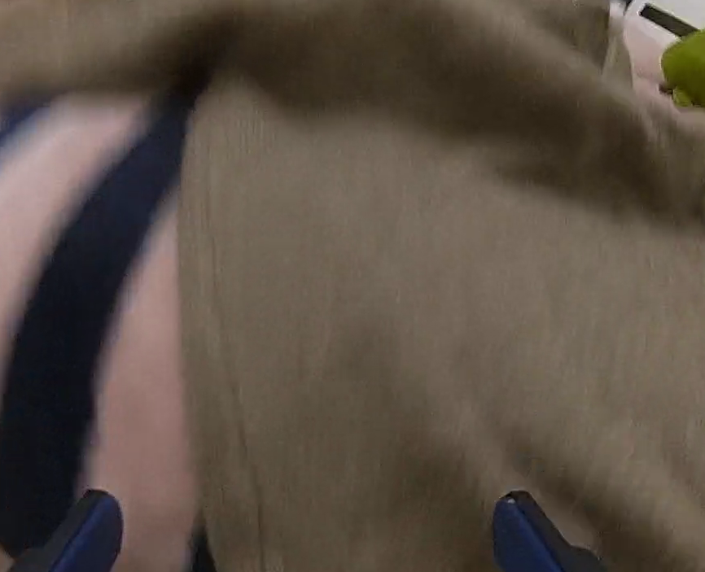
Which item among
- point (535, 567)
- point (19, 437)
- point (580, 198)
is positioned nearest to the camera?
point (535, 567)

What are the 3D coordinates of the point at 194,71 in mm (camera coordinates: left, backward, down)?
(73, -221, -107)

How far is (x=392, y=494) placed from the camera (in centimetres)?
11.8

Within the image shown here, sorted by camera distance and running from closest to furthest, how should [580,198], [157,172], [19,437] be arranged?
[19,437], [157,172], [580,198]

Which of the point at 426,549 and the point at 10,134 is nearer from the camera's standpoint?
the point at 426,549

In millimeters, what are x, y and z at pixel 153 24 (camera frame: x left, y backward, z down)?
(91, -206, -131)

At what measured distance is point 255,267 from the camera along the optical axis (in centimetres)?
14.4

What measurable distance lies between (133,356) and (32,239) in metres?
0.054

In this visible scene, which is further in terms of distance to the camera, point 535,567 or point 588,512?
point 588,512

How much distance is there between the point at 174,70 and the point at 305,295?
151 mm

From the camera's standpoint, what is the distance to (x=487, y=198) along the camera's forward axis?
187 mm

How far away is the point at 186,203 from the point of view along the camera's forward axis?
0.153m

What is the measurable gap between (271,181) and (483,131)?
9.7cm

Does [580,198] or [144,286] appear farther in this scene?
[580,198]

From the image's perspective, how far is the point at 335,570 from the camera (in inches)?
4.28

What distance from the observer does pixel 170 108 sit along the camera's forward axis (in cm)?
19.9

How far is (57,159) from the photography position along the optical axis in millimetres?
157

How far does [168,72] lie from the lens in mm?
216

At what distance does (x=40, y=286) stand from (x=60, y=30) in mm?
169

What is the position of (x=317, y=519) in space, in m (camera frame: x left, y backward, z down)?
(0.008, -0.114, 0.057)

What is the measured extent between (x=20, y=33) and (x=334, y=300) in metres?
0.231

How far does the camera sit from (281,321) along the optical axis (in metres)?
0.137
